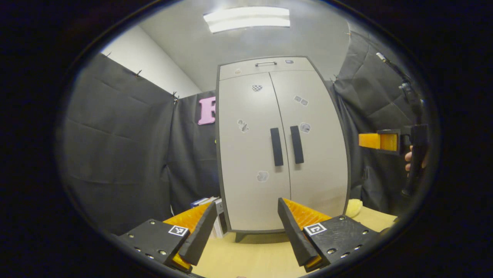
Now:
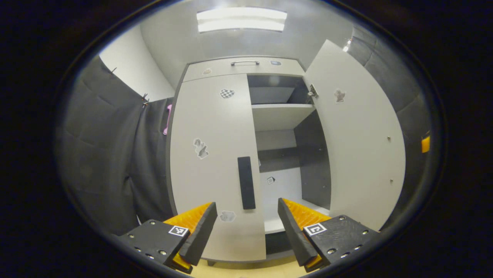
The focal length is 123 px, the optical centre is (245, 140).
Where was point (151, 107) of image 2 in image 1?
[183, 102]
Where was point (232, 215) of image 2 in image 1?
[266, 175]
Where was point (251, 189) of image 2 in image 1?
[280, 150]
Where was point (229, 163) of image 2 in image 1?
[264, 135]
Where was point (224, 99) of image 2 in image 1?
[256, 92]
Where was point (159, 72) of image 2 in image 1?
[181, 71]
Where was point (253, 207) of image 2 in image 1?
[282, 164]
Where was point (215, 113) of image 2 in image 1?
[250, 102]
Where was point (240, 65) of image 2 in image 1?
[263, 66]
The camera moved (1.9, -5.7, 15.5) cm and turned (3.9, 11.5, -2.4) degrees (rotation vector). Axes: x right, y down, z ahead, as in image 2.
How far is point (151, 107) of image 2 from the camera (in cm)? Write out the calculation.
In image 1: (183, 102)
Lens distortion: too large to triangulate
Depth ≈ 92.0 cm
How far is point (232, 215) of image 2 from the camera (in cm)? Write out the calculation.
In image 1: (266, 175)
Lens distortion: too large to triangulate
Depth ≈ 27.4 cm
